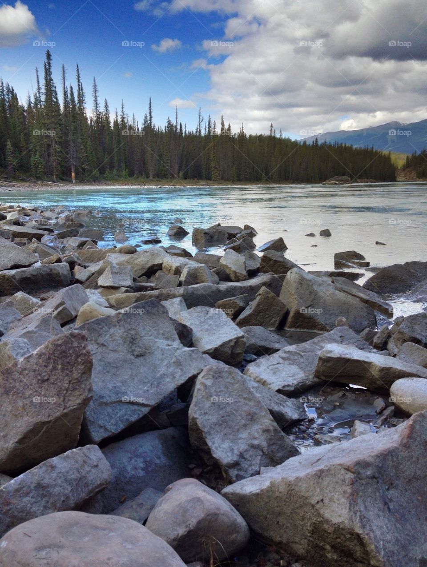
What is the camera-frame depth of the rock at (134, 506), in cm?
270.1
